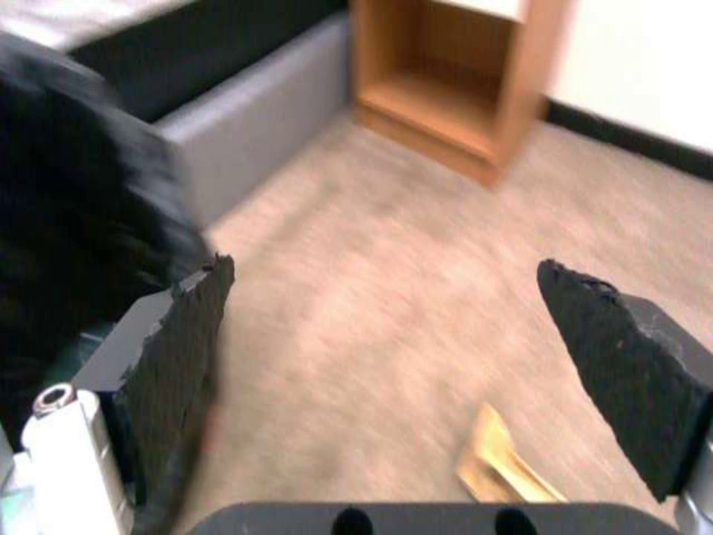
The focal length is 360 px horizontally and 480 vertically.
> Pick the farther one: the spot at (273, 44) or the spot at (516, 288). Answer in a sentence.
Given the spot at (273, 44) and the spot at (516, 288), the farther one from the lens is the spot at (273, 44).
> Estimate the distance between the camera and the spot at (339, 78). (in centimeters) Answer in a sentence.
Looking through the camera, the spot at (339, 78) is about 92.6 centimeters away.
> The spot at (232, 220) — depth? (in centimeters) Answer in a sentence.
The camera is separated from the spot at (232, 220) by 77.4 centimeters.
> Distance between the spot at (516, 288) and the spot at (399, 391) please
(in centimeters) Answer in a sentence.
distance from the spot at (516, 288) to the spot at (399, 391) is roughly 27.3 centimeters
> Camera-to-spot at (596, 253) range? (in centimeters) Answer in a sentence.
From the viewpoint of this photo, the spot at (596, 253) is 70.1 centimeters away.
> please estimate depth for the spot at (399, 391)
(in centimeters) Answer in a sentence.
The camera sees the spot at (399, 391) at a depth of 54.9 centimeters.
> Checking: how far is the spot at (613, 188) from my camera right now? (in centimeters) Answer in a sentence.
In camera coordinates, the spot at (613, 188) has a depth of 81.4 centimeters.
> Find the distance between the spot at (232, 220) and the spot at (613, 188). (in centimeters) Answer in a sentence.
A straight line from the spot at (232, 220) to the spot at (613, 188) would be 85.2 centimeters long.
